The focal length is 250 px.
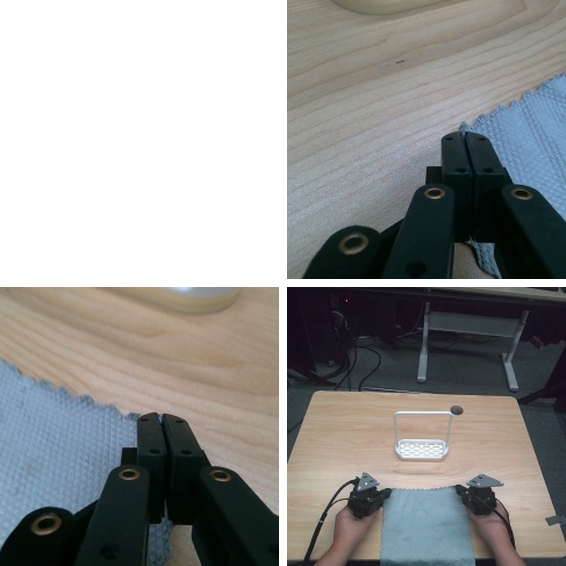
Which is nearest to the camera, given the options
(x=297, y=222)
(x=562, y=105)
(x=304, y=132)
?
(x=297, y=222)

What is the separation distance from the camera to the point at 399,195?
0.357 feet

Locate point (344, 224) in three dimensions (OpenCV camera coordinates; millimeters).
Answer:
(-32, 34, 101)

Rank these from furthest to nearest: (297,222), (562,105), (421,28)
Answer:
1. (421,28)
2. (562,105)
3. (297,222)

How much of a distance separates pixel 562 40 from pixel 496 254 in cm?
17.9

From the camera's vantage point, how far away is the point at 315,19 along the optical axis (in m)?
0.161

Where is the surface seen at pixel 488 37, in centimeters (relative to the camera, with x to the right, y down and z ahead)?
(4.4, -7.2, 17.6)

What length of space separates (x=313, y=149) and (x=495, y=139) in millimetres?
82

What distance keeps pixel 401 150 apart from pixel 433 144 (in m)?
0.016

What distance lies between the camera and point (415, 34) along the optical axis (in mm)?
166

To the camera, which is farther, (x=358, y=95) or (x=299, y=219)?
(x=358, y=95)

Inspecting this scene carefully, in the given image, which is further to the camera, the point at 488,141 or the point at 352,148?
the point at 352,148

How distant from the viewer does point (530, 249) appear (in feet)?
0.180

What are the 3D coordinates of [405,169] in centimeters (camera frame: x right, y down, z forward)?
(-0.9, 1.3, 11.5)

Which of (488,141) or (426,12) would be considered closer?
(488,141)

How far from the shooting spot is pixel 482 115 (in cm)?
13.7

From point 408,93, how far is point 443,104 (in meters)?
0.020

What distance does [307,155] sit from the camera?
0.370 feet

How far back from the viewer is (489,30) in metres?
0.180

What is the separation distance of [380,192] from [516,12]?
0.180 metres

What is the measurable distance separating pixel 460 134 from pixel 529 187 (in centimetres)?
4.0

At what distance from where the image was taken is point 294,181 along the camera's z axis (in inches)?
4.18

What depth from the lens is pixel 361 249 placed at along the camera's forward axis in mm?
57
